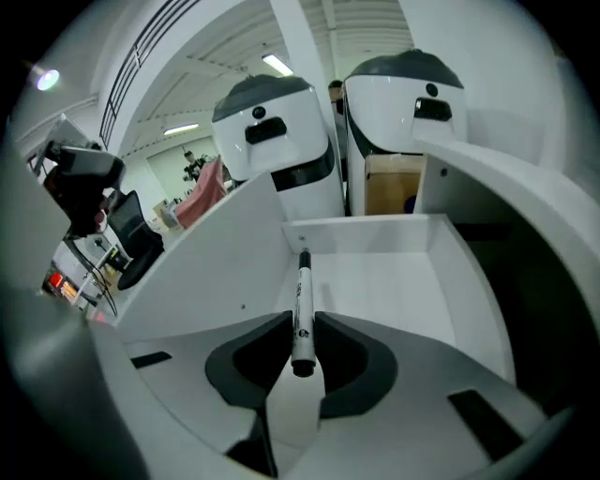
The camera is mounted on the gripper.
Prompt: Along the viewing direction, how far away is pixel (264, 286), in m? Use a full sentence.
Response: The distance between the lens and pixel (264, 286) is 0.217 metres.

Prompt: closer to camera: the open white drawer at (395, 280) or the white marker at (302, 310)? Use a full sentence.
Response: Between the open white drawer at (395, 280) and the white marker at (302, 310), the one closer to the camera is the white marker.

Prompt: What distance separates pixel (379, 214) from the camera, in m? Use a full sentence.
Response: The distance from the camera to pixel (379, 214) comes out to 0.356 metres.

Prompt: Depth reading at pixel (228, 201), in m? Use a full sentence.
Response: The camera depth at pixel (228, 201) is 0.155 metres.

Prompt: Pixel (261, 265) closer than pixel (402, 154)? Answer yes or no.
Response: Yes.

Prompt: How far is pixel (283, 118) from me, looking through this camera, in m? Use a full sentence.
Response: Looking through the camera, pixel (283, 118) is about 0.451 metres away.

